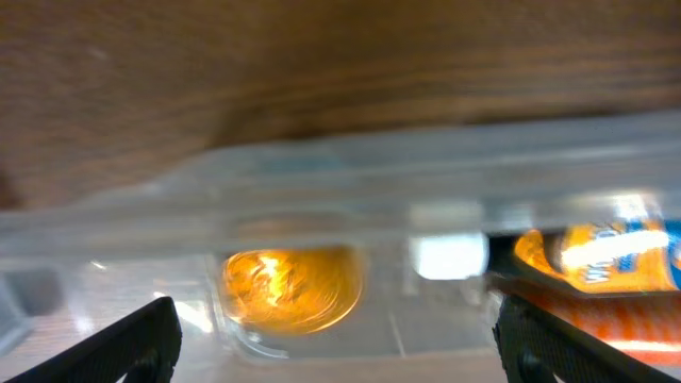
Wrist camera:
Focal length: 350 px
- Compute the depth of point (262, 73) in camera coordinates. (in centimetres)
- About 13.2 centimeters.
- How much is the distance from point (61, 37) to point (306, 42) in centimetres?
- I'd say 9.3 centimeters.
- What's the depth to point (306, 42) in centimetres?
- Roughly 12.9 centimeters from the viewpoint.
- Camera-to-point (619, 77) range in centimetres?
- 13.2 centimeters.
